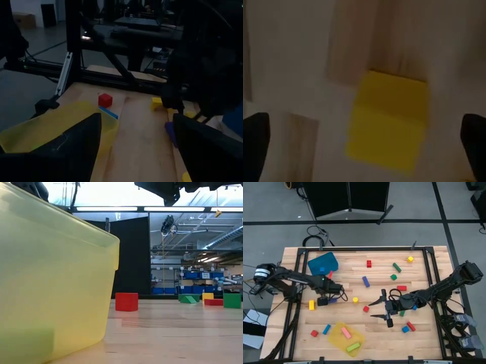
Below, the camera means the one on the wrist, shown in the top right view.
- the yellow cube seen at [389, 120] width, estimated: 2.9 cm
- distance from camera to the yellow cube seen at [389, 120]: 10.8 cm
